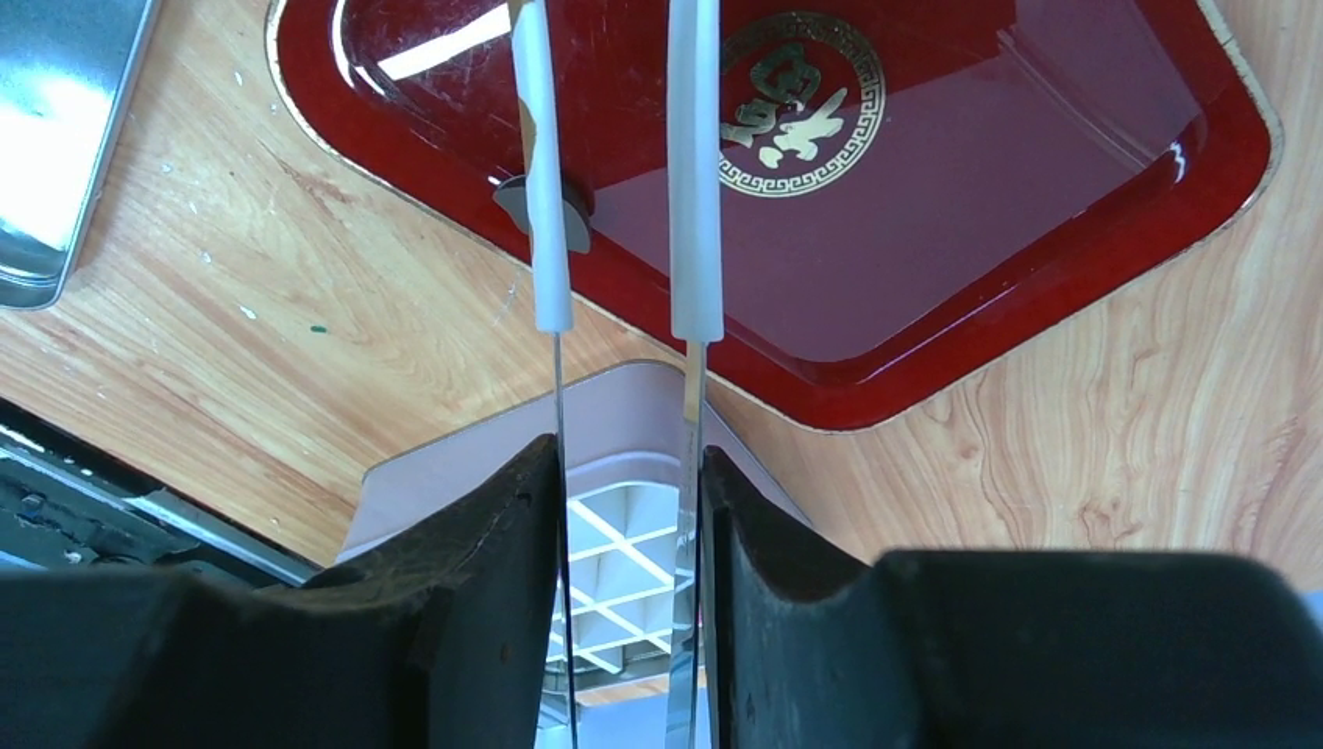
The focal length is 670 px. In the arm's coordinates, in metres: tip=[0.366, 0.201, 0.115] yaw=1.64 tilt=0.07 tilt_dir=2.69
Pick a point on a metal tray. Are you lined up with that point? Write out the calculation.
Metal tray: pixel (70, 39)
Spot straight below the gripper: (626, 212)
Offset right in the image ~ -0.144 m
Offset up in the image ~ 0.055 m
Image right, in the arm's axes = (cos(yaw), sin(yaw)) = (cos(1.64), sin(1.64)) = (-0.069, 0.998)
Image up, in the arm's axes = (-sin(yaw), cos(yaw)) = (-0.998, -0.069)
Move = offset right * image right + offset up * image up = -0.144 * (-0.069, 0.998) + 0.055 * (-0.998, -0.069) = (-0.045, -0.148) m
New position = tip + move = (0.366, 0.201) + (-0.045, -0.148) = (0.321, 0.053) m
Distance to move = sqrt((-0.045)**2 + (-0.148)**2) = 0.155 m
Lined up (within 0.02 m)? 0.155 >= 0.02, so no
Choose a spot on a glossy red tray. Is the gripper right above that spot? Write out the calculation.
Glossy red tray: pixel (985, 152)
Spot straight below the gripper: (626, 212)
Offset right in the image ~ 0.110 m
Offset up in the image ~ 0.018 m
Image right, in the arm's axes = (cos(yaw), sin(yaw)) = (cos(1.64), sin(1.64)) = (-0.069, 0.998)
Image up, in the arm's axes = (-sin(yaw), cos(yaw)) = (-0.998, -0.069)
Move = offset right * image right + offset up * image up = 0.110 * (-0.069, 0.998) + 0.018 * (-0.998, -0.069) = (-0.026, 0.109) m
New position = tip + move = (0.366, 0.201) + (-0.026, 0.109) = (0.340, 0.310) m
Distance to move = sqrt((-0.026)**2 + 0.109**2) = 0.112 m
Lined up (within 0.02 m)? 0.112 >= 0.02, so no
